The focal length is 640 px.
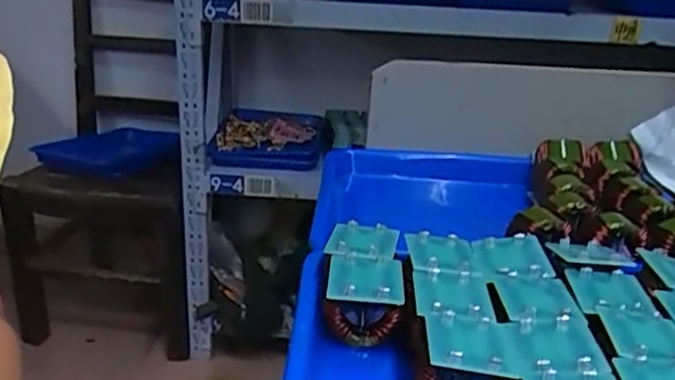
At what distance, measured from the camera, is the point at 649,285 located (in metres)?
0.407

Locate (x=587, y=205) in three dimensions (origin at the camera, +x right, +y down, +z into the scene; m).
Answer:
(0.204, 0.013, 0.521)

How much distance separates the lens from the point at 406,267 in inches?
16.15

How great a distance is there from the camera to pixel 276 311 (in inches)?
61.83

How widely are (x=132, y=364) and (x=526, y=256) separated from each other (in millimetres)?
1383

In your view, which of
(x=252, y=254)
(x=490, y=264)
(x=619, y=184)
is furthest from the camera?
(x=252, y=254)

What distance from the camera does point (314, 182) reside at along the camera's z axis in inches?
55.09

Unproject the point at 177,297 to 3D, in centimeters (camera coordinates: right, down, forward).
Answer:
(-41.4, 27.7, 164.8)

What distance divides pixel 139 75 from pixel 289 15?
2.176 ft

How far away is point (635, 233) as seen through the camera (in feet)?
1.570

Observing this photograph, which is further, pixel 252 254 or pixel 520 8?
pixel 252 254

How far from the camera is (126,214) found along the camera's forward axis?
5.018 feet

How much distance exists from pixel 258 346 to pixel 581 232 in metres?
1.176

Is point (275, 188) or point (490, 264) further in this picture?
point (275, 188)

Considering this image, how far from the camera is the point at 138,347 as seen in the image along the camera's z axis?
164.9 centimetres

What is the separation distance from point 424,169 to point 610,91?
23.1 centimetres

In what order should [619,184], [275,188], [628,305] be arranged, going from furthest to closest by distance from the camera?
1. [275,188]
2. [619,184]
3. [628,305]

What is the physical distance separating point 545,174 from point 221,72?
1.224 m

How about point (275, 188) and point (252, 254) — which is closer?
point (275, 188)

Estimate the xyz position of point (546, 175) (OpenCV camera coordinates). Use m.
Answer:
(0.202, -0.014, 0.615)

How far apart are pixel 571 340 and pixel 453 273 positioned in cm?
8.6

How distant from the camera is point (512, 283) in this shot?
40.2cm

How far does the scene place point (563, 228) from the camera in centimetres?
48.1
